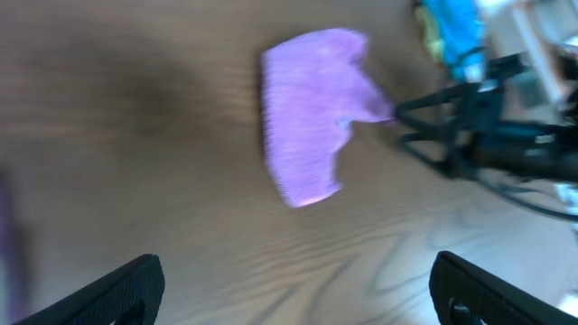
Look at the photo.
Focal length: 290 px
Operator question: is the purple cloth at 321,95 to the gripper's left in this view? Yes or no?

No

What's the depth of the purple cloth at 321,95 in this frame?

35 centimeters

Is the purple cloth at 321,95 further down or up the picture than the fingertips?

Up

